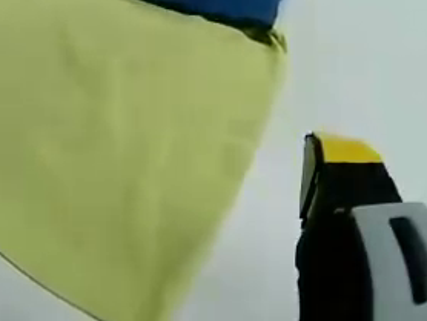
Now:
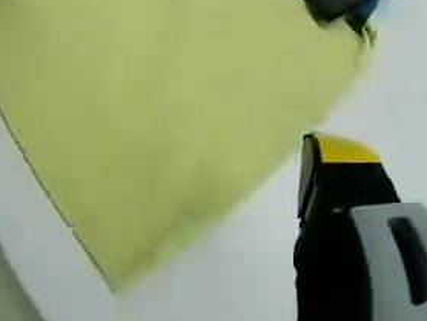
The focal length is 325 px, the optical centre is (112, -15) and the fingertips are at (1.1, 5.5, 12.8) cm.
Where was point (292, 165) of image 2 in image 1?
[263, 177]
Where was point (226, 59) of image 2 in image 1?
[153, 109]
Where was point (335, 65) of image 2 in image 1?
[256, 80]
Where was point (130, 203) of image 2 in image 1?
[115, 266]
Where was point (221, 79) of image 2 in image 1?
[155, 129]
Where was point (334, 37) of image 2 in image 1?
[246, 55]
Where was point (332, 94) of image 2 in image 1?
[263, 107]
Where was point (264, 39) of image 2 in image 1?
[183, 79]
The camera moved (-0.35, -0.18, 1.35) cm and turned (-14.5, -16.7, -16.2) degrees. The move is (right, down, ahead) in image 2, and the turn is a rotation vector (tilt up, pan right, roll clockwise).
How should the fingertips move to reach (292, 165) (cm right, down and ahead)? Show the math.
Same point in image 1: (263, 177)
Lens distortion: too large to triangulate
Estimated depth ≈ 14.5 cm
Right of the camera ≈ 10.3 cm
Down from the camera ≈ 10.3 cm
From the fingertips = (right, down, depth) − fingertips = (10.3, 10.3, 14.5) − (1.1, 5.5, 12.8) = (9.2, 4.8, 1.7) cm
Would the fingertips close on that exact spot? no
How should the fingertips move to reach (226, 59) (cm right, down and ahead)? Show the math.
Same point in image 1: (153, 109)
Lens distortion: too large to triangulate
Estimated depth ≈ 19.4 cm
Right of the camera ≈ 7.2 cm
Down from the camera ≈ 4.7 cm
From the fingertips = (right, down, depth) − fingertips = (7.2, 4.7, 19.4) − (1.1, 5.5, 12.8) = (6.1, -0.8, 6.6) cm
Would the fingertips close on that exact spot? no
